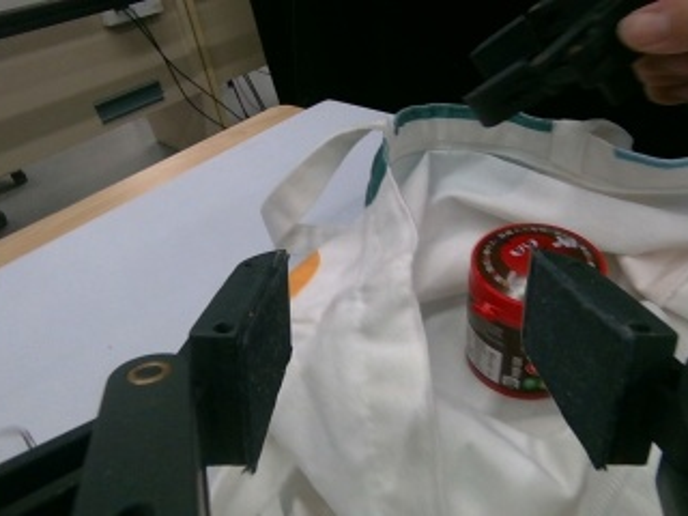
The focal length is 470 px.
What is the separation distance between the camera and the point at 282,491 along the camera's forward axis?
216 millimetres

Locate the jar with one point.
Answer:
[517, 308]

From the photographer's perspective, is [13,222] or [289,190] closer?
[289,190]

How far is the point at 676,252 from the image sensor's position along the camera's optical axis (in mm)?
271

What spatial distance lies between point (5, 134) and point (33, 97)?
121 millimetres

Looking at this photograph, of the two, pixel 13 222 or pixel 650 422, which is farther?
pixel 13 222

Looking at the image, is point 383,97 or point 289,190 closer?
point 289,190

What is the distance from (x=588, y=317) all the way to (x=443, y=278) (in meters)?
0.221

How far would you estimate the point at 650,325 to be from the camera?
0.068 m

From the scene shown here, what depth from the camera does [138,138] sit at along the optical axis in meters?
2.095

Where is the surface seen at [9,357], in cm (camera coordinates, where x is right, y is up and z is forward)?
(-23.2, -7.0, 33.0)

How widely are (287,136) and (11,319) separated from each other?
1.065 ft

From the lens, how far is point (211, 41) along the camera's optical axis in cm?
152.2

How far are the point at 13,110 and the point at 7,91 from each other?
49 mm

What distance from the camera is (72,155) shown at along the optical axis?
2.043m

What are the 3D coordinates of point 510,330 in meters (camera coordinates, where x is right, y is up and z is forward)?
(0.081, -0.035, 0.223)

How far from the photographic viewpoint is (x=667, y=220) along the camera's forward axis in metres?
0.271

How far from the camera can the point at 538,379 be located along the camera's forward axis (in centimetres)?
24.0
